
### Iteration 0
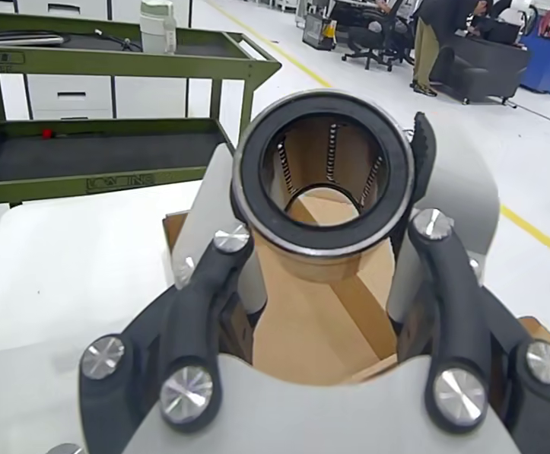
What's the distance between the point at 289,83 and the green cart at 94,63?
238.7 cm.


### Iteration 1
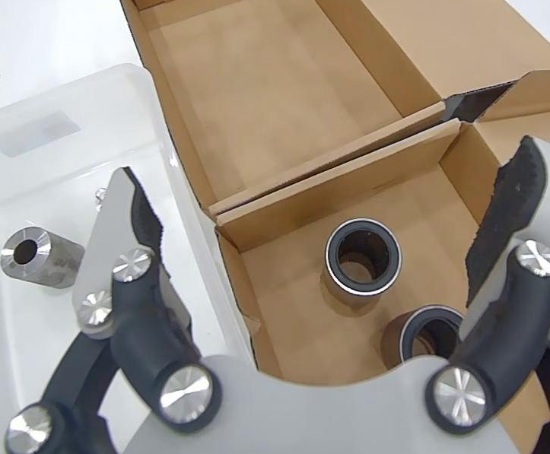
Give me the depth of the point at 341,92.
36.4 cm.

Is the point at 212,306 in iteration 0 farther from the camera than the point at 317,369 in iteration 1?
No.

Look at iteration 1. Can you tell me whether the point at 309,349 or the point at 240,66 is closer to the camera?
The point at 309,349.


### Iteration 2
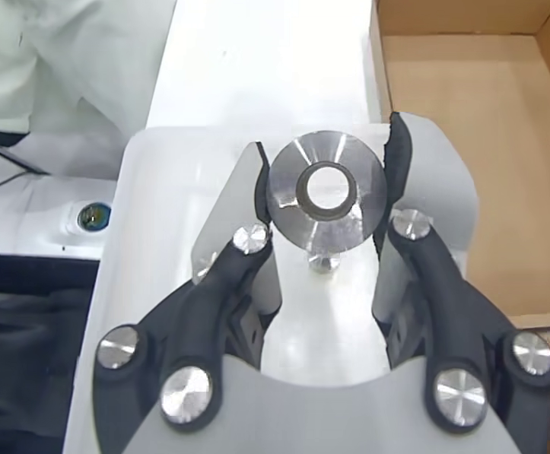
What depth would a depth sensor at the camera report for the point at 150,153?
26.6 cm.

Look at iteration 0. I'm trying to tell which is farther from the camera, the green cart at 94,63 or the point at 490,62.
The point at 490,62.

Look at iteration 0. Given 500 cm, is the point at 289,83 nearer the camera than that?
Yes.

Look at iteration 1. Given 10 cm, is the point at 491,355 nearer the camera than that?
Yes.

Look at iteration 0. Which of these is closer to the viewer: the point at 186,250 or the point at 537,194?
The point at 186,250.

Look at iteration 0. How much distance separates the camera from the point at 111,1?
149.6 cm.

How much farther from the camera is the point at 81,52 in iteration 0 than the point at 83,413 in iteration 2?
55.5 cm.

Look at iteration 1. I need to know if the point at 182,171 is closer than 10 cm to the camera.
No.

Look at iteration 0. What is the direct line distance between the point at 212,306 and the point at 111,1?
184.7 cm.

